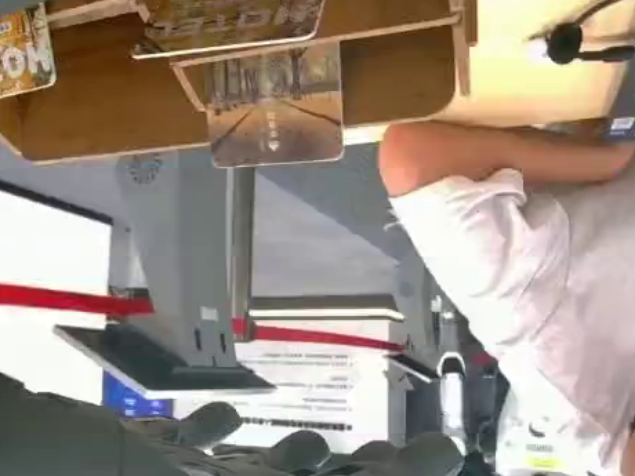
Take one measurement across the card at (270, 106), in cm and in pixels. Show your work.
Real size ≈ 5.1 cm
Edge pixels: (207, 112), (342, 100)
Apparent size = √((342 − 207)² + (112 − 100)²) = 136 px
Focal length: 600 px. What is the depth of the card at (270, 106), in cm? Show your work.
Depth = focal length × real size ÷ apparent size = 600 × 5.1 ÷ 136 = 22.5 cm
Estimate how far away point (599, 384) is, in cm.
57.4
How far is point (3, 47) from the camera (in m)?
0.208
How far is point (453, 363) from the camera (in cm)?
209.7
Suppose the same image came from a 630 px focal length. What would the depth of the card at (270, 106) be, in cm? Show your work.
Depth = focal length × real size ÷ apparent size = 630 × 5.1 ÷ 136 = 23.6 cm
